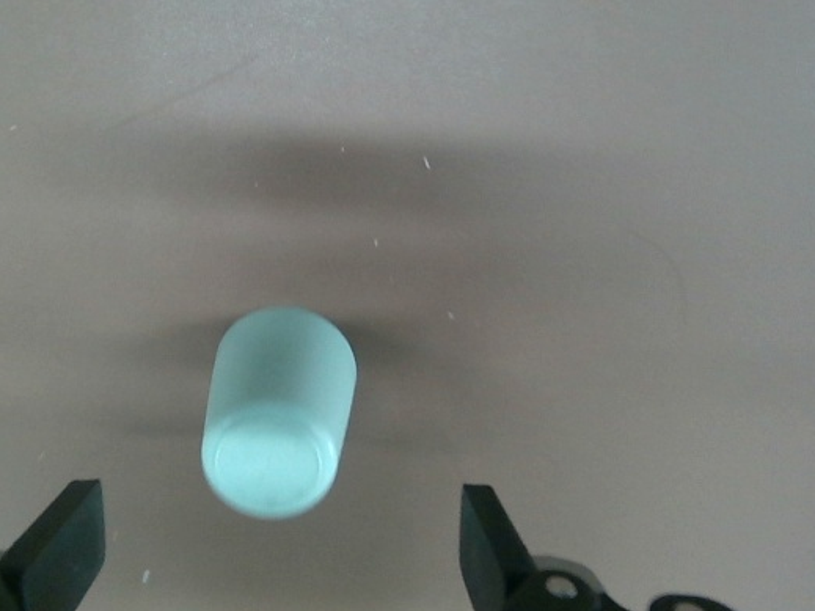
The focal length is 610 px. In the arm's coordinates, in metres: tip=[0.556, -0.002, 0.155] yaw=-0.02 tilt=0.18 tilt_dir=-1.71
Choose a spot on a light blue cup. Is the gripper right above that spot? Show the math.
Light blue cup: pixel (285, 368)
Going straight down, the gripper lands at: (311, 305)
Gap right in the picture ~ -0.010 m
Gap up in the picture ~ -0.012 m
Picture right, in the arm's axes = (cos(yaw), sin(yaw)) = (cos(-0.02), sin(-0.02)) = (1.000, -0.020)
Picture up, in the arm's axes = (-sin(yaw), cos(yaw)) = (0.020, 1.000)
Move = gap right * picture right + gap up * picture up = -0.010 * (1.000, -0.020) + (-0.012) * (0.020, 1.000) = (-0.010, -0.012) m
New position = tip + move = (0.556, -0.002) + (-0.010, -0.012) = (0.546, -0.014) m
Length of the move = sqrt((-0.010)**2 + (-0.012)**2) = 0.016 m
Lined up (within 0.02 m)? 0.016 < 0.02, so yes
